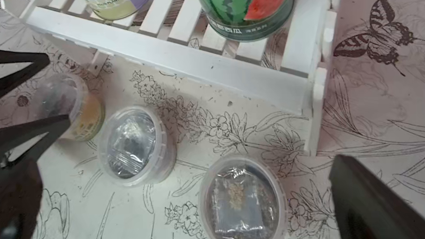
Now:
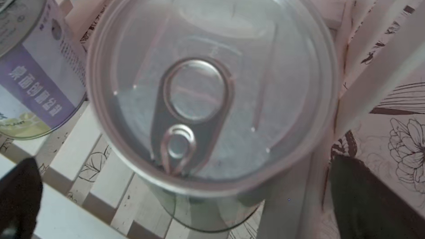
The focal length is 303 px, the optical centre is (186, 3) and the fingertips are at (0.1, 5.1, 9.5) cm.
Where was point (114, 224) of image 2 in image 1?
[189, 45]
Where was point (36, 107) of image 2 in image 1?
out of view
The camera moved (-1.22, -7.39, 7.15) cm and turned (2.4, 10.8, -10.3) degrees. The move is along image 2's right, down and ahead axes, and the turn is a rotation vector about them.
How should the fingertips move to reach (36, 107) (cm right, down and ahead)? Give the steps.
Match in image 1: out of view, so can't triangulate
Depth ≈ 17.6 cm
Right of the camera ≈ -8.8 cm
Down from the camera ≈ 5.6 cm
From the fingertips = (right, down, depth) − fingertips = (-8.8, 5.6, 17.6) − (0.1, 5.1, 9.5) = (-8.9, 0.5, 8.1) cm
Would the fingertips close on that exact spot? no
